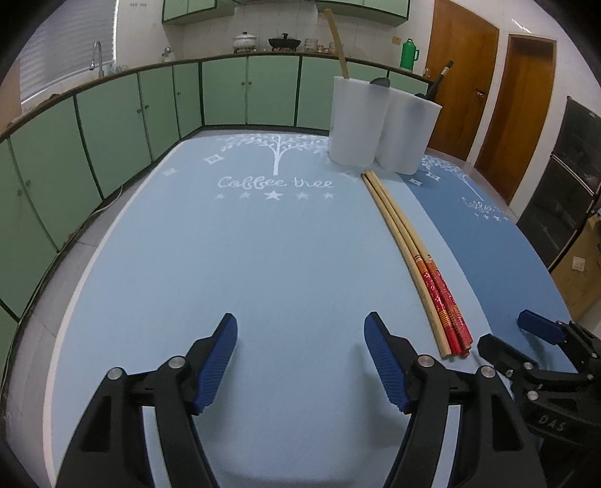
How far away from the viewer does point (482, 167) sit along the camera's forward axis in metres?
2.023

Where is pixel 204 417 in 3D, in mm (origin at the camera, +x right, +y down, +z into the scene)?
(-51, 87, 93)

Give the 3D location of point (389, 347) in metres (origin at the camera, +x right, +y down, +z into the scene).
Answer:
(0.037, 0.038, 0.084)

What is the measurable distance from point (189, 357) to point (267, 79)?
2163 millimetres

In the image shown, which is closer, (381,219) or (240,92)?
(381,219)

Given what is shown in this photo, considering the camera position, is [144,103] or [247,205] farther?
[144,103]

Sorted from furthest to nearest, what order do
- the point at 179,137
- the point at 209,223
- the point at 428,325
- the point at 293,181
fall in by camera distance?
the point at 179,137
the point at 293,181
the point at 209,223
the point at 428,325

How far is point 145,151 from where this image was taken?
1.204 metres

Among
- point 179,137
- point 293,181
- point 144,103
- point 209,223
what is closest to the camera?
point 209,223

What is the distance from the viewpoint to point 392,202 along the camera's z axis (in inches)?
9.06

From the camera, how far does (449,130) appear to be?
202.4 centimetres

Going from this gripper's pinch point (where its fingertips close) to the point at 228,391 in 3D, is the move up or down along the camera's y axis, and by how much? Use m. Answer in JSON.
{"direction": "down", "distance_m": 0.040}

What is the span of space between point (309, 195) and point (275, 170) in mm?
66

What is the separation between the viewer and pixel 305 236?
194 millimetres

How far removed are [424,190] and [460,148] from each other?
2893 mm

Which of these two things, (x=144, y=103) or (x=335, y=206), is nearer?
(x=335, y=206)

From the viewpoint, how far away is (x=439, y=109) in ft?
0.744

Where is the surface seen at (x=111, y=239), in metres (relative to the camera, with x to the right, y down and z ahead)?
(-0.187, -0.016, 0.172)

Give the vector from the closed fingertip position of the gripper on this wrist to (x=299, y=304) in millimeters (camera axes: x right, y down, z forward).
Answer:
(0, -2, 19)

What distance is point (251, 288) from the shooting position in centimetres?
15.4

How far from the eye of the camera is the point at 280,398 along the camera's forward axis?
0.350 feet

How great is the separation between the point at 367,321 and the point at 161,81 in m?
1.913

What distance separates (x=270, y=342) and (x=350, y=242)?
0.354 feet

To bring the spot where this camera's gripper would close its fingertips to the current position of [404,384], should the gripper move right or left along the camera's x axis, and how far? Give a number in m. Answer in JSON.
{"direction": "right", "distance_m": 0.037}

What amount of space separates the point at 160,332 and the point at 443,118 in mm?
3006

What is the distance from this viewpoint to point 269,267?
0.550 feet

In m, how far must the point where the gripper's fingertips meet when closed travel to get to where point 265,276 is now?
0.044
